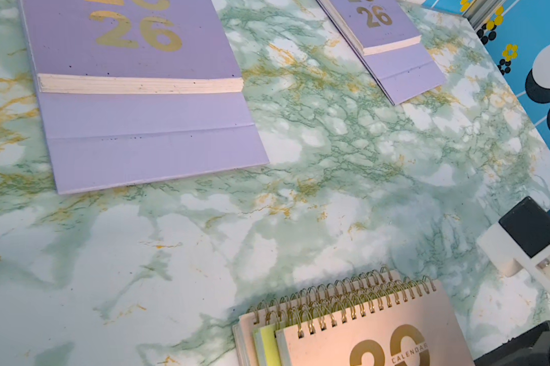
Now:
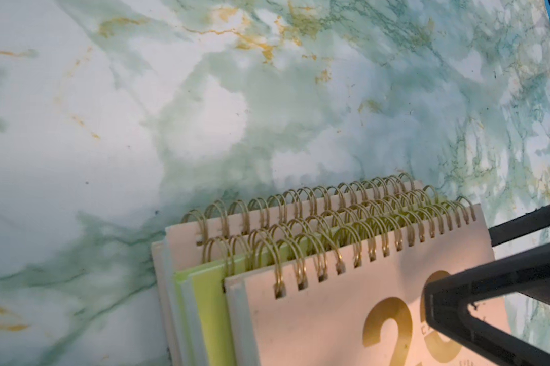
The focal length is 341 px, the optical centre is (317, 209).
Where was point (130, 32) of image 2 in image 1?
[218, 222]
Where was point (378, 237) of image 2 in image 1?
[357, 306]
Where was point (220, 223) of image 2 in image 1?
[265, 311]
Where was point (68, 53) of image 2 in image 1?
[193, 240]
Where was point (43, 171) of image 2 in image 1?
[186, 296]
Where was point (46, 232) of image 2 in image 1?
[188, 324]
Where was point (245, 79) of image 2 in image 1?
[275, 230]
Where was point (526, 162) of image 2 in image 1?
hidden
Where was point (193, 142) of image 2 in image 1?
[250, 270]
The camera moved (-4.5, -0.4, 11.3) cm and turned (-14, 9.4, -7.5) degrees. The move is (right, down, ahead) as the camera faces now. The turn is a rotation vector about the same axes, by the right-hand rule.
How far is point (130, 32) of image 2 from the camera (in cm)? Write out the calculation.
In image 1: (218, 222)
Lens distortion: small, but non-square pixels can throw off triangulation
Depth ~ 12.4 cm
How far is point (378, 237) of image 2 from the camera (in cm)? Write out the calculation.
In image 1: (357, 306)
Lens distortion: small, but non-square pixels can throw off triangulation
Depth ~ 13.5 cm
